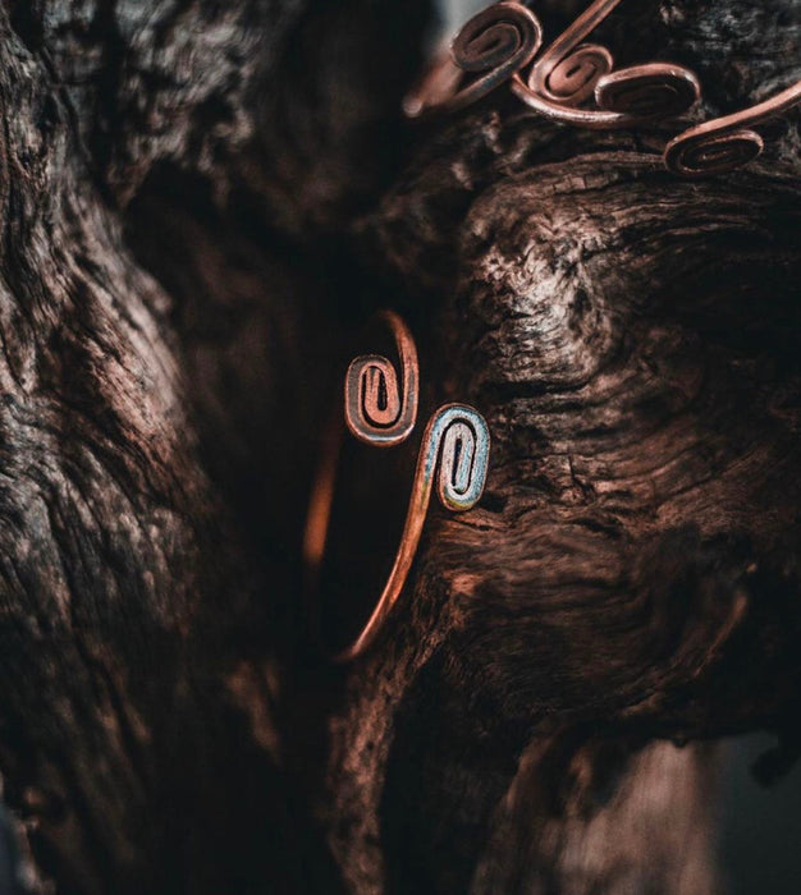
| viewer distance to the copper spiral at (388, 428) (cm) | 20.8 |
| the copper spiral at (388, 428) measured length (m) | 0.060 |
